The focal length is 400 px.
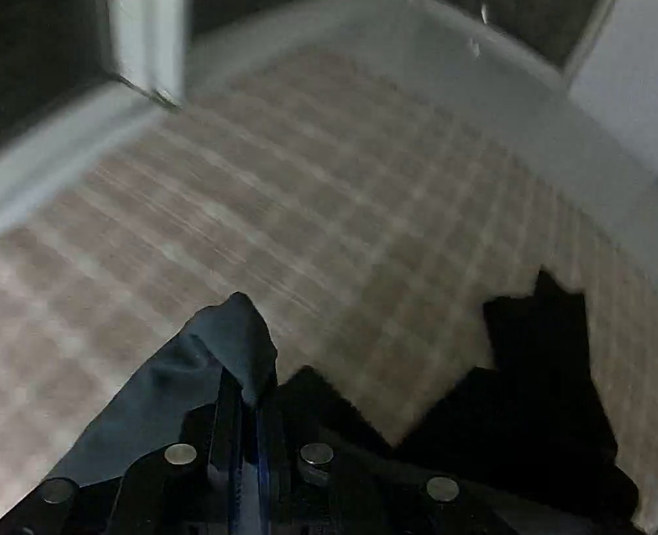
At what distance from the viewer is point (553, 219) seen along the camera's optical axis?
423 millimetres

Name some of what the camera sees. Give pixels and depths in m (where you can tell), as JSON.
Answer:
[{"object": "checked bed", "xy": [224, 190], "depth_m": 0.306}, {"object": "blue garment", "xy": [191, 367]}]

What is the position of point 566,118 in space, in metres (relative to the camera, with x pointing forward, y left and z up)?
(0.658, -0.480, 0.283)

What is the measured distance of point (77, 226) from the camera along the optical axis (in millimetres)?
250

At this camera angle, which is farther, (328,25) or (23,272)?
(328,25)

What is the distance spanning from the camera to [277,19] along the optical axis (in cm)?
51.6

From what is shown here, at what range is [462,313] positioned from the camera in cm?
30.6

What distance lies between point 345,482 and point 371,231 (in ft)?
0.87

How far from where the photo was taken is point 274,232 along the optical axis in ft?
0.97

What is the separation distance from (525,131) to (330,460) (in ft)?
1.99

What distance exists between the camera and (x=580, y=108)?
73.5 centimetres

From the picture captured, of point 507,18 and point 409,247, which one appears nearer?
point 409,247

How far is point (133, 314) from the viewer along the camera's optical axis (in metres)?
0.23

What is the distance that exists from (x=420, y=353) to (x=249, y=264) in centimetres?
13.5

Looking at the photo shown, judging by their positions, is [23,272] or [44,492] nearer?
[44,492]

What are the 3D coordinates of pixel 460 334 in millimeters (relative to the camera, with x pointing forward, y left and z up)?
(294, -101, -50)

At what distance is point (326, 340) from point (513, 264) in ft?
0.68

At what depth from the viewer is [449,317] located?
0.30 m
